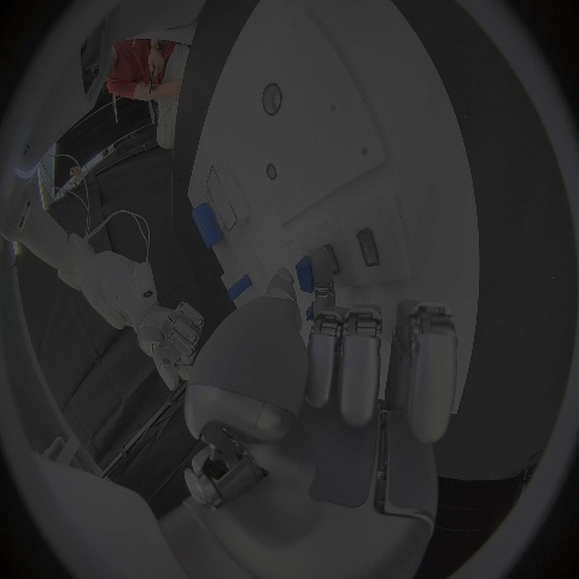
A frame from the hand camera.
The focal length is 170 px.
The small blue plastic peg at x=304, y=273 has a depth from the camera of one hundred thirty-six millimetres.
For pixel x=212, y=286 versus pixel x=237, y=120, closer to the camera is pixel x=237, y=120.
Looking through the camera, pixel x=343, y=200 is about one hundred fourteen millimetres away.
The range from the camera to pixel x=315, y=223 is one hundred thirty-nine millimetres.
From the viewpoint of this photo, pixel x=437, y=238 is eighty millimetres away.
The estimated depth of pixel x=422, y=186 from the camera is seventy-three millimetres.
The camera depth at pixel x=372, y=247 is one hundred eight millimetres.
